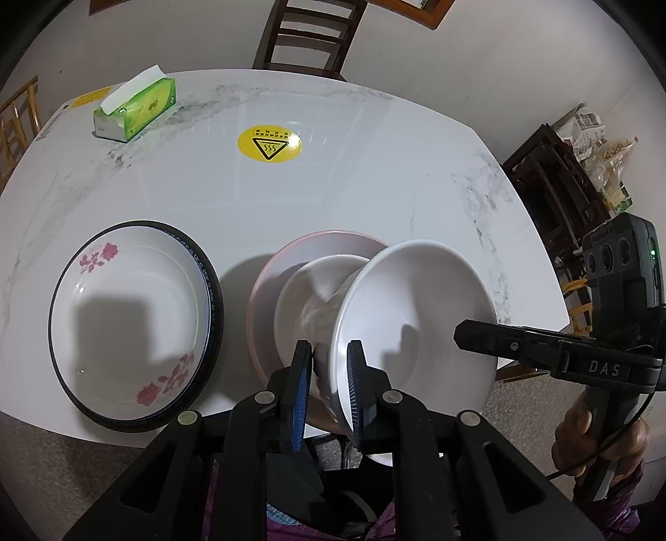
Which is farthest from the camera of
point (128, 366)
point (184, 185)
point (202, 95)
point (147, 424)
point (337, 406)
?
point (202, 95)

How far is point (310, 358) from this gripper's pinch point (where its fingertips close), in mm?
25

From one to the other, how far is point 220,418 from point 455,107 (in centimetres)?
177.3

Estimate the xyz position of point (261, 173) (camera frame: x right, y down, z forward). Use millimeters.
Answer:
(-94, -144, 307)

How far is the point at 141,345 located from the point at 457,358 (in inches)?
10.12

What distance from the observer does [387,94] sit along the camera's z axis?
56.2 cm

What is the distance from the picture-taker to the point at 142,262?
19.5 centimetres

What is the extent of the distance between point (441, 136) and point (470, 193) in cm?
20.9

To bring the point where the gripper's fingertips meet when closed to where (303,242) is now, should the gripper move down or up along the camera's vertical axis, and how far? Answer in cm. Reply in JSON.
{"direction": "up", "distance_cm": 6.4}

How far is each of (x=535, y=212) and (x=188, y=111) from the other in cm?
241.8

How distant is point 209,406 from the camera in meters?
0.190

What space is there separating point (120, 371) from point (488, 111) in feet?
6.726

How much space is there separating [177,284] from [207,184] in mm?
145

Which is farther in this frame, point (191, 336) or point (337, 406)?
point (191, 336)

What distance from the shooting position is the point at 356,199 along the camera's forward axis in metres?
0.340

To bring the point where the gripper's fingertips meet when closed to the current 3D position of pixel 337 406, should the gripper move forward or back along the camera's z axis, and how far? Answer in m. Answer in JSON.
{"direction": "back", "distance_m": 0.034}

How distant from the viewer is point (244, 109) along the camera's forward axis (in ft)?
1.170

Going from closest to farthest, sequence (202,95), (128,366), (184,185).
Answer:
1. (128,366)
2. (184,185)
3. (202,95)

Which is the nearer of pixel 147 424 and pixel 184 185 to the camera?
pixel 147 424

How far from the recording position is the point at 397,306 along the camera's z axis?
0.161 metres

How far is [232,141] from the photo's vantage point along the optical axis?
317mm

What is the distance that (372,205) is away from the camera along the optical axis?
34.4 centimetres

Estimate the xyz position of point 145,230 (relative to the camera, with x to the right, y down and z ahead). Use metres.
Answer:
(-0.173, -0.049, 0.189)

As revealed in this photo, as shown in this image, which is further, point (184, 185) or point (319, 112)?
point (319, 112)

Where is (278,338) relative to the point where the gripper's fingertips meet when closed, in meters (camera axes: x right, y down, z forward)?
(-0.034, 0.000, 0.025)

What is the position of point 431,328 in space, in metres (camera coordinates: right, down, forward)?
(0.068, 0.031, 0.164)

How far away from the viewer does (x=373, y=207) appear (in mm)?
344
